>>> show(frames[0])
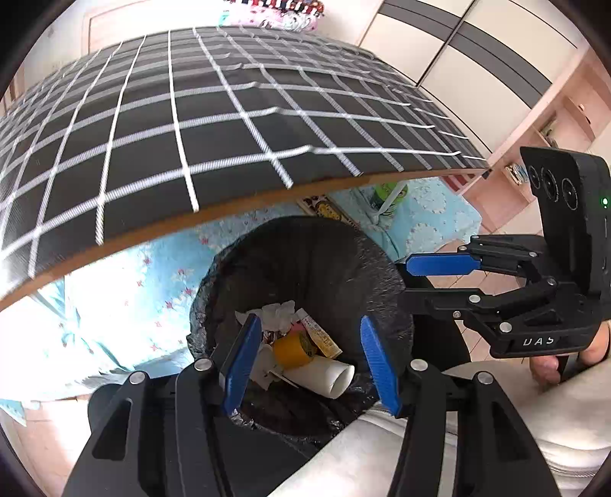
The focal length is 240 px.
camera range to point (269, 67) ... 192 millimeters
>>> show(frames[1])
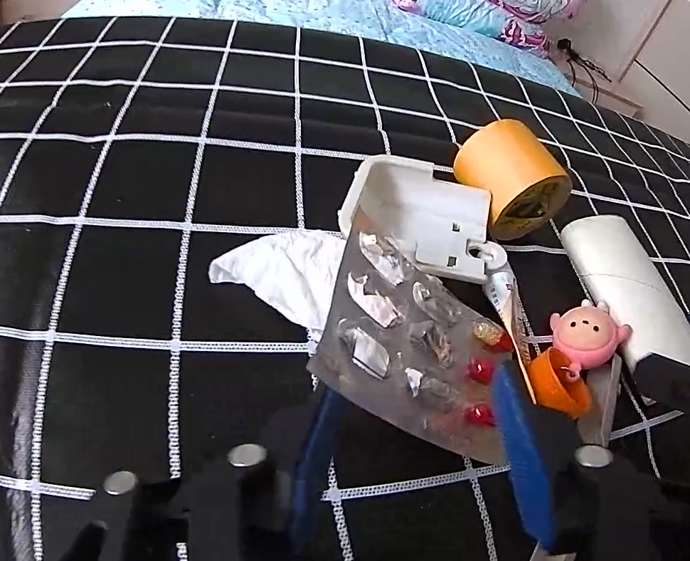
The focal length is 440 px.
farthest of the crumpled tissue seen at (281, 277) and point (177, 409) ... the crumpled tissue seen at (281, 277)
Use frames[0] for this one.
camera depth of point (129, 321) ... 270 millimeters
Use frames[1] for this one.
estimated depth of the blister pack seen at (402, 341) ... 134 millimeters
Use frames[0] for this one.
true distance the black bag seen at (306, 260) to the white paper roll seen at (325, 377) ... 154 millimeters
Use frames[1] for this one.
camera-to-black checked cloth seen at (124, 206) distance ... 168 millimeters
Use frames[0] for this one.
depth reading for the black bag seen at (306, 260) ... 296 millimeters
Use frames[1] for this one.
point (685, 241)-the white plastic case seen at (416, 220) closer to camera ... the white plastic case seen at (416, 220)
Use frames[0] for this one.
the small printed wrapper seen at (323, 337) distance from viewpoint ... 345 millimeters
